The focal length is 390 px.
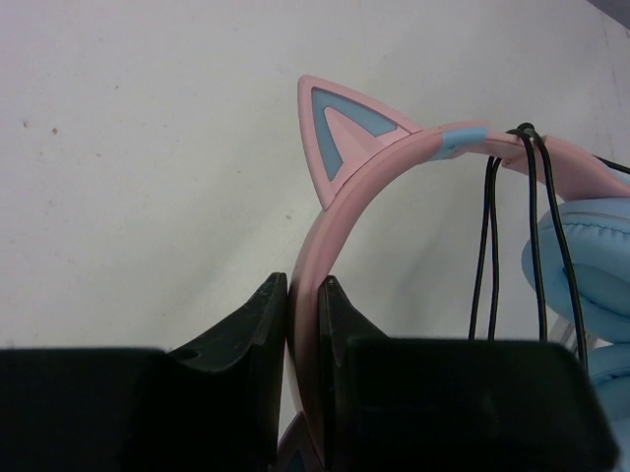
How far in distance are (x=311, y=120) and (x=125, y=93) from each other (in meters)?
0.305

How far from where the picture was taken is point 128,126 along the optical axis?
0.360 meters

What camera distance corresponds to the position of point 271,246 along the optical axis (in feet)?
1.150

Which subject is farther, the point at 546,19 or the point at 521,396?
the point at 546,19

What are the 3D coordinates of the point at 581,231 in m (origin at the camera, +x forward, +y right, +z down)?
(0.172, 0.120, -0.004)

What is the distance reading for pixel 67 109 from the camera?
13.99 inches

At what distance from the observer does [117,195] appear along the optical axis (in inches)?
13.51

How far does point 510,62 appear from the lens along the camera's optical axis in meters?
0.437

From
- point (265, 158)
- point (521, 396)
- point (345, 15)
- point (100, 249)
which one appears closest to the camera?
point (521, 396)

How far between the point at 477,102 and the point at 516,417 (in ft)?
1.477

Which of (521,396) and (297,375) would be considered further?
(297,375)

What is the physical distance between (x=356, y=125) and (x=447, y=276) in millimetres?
257

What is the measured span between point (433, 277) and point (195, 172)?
0.244 m

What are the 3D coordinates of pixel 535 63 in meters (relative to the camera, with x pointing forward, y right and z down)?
(0.442, 0.253, -0.207)

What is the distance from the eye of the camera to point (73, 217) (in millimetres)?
333

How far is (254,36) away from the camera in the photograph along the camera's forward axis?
1.313 feet

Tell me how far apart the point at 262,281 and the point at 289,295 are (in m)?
0.215

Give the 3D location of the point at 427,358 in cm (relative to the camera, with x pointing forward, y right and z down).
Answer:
(3.4, 1.0, 1.0)

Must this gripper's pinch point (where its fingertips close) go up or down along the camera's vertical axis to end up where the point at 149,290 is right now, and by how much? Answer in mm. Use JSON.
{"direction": "down", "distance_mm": 26}

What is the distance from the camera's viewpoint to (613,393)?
163 millimetres

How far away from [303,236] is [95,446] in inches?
12.90

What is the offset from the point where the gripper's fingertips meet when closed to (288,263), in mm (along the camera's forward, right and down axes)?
(200, -20, 3)

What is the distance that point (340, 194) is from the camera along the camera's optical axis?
134 millimetres

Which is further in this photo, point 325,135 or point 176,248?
point 176,248

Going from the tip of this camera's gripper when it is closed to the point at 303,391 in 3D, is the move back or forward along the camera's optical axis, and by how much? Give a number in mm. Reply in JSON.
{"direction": "back", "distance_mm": 27}

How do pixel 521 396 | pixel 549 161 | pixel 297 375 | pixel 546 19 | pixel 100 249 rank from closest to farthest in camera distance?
pixel 521 396
pixel 297 375
pixel 549 161
pixel 100 249
pixel 546 19

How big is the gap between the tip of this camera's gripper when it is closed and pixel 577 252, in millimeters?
129
